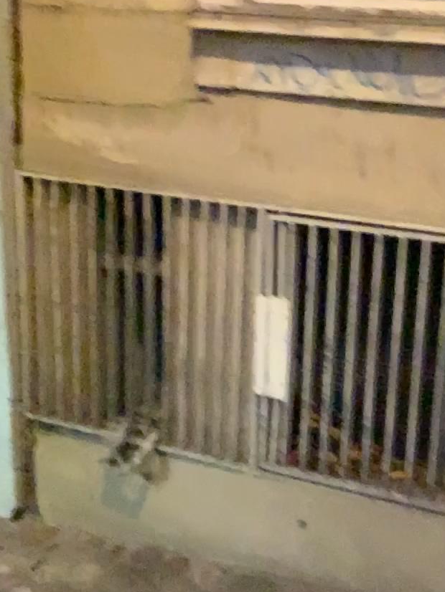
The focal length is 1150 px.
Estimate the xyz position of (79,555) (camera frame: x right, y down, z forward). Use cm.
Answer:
(-35, 63, 278)

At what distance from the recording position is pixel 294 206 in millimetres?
2408

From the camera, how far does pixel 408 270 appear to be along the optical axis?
2640mm

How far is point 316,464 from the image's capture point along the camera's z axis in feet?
8.32

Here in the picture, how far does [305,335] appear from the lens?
2.56 m

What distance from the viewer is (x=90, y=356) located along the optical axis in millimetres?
2843

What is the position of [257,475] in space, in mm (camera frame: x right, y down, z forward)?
(78, 410, 2602)

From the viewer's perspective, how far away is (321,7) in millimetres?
2306

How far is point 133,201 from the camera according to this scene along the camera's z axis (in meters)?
2.65

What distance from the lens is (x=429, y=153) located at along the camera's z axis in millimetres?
2226

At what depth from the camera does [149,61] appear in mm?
2539
